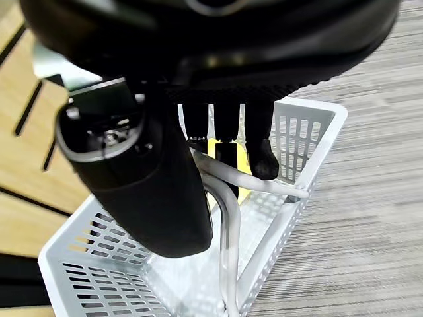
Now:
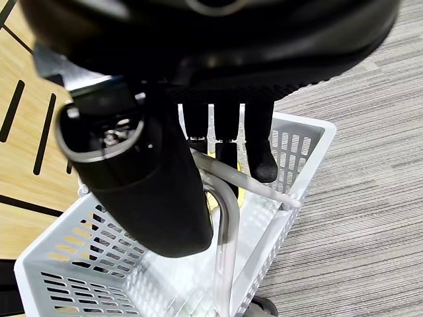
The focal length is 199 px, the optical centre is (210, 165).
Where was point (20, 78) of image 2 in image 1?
hidden
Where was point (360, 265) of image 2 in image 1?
[358, 302]
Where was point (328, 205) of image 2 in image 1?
[330, 235]
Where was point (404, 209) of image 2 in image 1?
[408, 249]
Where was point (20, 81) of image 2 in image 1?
hidden
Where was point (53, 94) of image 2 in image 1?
hidden
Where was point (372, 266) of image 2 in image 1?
[370, 305]
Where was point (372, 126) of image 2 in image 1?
[381, 160]
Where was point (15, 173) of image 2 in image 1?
[24, 168]
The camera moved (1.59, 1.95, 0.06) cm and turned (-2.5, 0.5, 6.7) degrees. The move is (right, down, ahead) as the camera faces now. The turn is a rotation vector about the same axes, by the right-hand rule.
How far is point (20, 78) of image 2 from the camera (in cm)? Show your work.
Match in image 1: hidden, so can't triangulate
Depth ≈ 54.4 cm
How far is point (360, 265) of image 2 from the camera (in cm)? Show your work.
Match in image 1: (358, 302)
Lens distortion: small
With the camera's turn undone = (358, 302) rotated by (2.5, -0.5, -6.7) degrees = (365, 271)
Disparity in y = 271 − 265 = 6 px, too small to triangulate
Depth ≈ 49.4 cm
